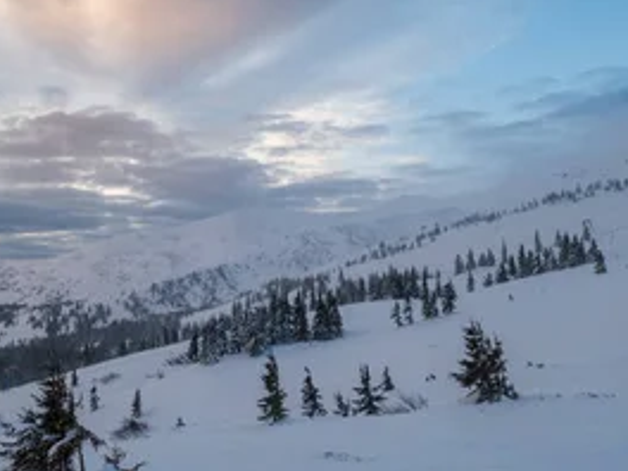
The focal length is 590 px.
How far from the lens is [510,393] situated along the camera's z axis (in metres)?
41.4

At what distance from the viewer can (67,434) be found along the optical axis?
65.7 feet

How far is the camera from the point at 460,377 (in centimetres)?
4180

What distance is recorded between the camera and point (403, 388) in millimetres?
77662

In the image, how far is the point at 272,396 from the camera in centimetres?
5124

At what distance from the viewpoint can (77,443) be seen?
20.0m

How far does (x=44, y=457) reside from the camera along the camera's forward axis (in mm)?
19448

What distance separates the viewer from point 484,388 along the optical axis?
41148mm

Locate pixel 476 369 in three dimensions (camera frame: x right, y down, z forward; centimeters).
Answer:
(1014, 859, 4150)

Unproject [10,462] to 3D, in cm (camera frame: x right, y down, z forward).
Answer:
(-1120, 834, 2019)

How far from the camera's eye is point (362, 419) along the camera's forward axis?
36711 millimetres

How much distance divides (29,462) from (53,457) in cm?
100

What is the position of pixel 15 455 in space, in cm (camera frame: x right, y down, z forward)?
(-1067, 782, 1957)
